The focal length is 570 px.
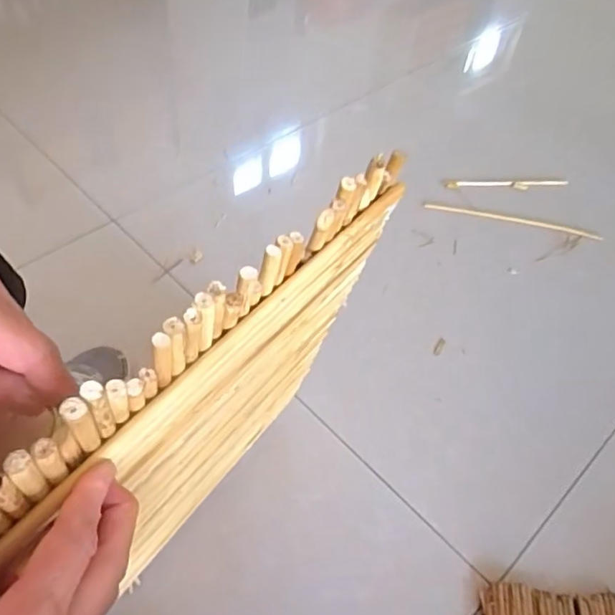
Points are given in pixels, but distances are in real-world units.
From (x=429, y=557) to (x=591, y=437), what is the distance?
302 mm

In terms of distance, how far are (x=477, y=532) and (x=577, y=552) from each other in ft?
0.391

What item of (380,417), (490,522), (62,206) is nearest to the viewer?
(490,522)

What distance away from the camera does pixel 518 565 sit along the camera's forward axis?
0.669 meters

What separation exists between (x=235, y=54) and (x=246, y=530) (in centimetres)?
234.9

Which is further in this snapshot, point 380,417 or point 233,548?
point 380,417

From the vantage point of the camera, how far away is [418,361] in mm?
847

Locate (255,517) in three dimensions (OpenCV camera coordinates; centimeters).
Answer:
(-6.4, 25.9, 69.6)

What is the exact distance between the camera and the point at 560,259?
3.319 feet

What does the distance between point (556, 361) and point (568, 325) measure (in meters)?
0.086

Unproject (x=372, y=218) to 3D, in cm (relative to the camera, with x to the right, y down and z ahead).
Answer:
(4.4, -6.1, 38.7)

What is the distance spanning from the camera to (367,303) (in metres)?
0.886

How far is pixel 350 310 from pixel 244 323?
549 mm

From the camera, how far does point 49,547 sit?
0.742 ft

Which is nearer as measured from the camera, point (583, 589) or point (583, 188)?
point (583, 589)

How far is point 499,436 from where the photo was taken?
2.580ft

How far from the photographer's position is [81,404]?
0.776 ft

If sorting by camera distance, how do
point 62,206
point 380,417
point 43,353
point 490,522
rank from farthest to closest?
point 62,206 > point 380,417 > point 490,522 > point 43,353

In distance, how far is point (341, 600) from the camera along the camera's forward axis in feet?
2.080

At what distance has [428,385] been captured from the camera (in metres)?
0.826

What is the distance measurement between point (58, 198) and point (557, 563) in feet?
7.137

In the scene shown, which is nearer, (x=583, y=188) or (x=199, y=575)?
(x=199, y=575)

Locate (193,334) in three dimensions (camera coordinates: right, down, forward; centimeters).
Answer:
(-5.6, 1.3, 27.6)
